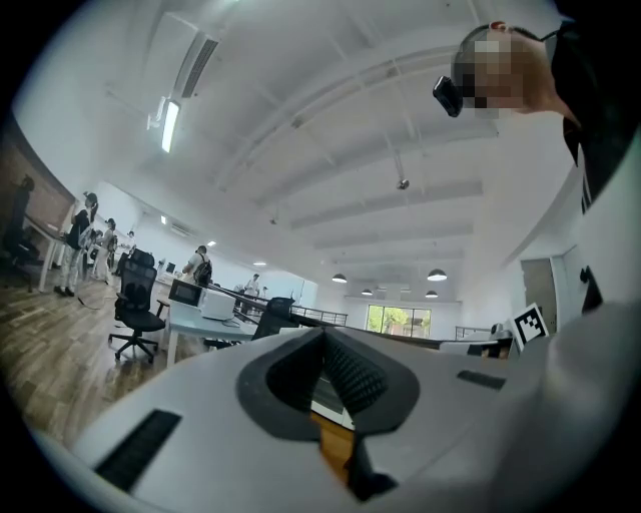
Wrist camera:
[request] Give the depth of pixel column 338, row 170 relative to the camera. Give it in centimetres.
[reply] 256.8
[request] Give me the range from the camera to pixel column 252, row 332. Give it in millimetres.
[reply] 1245
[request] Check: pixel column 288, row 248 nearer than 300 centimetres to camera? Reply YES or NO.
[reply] NO
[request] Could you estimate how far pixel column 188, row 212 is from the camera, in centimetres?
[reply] 280.9
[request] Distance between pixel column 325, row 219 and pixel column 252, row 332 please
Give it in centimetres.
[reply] 337.1
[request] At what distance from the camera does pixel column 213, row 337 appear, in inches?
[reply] 35.9
